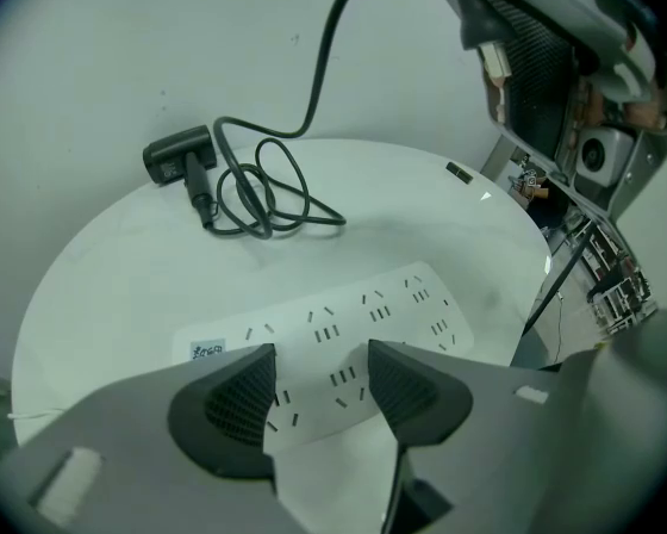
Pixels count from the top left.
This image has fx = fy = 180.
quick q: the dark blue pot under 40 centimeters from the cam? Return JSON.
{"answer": null}
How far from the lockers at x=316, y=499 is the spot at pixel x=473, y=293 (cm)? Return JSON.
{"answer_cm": null}
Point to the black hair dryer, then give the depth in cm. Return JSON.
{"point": [180, 157], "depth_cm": 19.8}
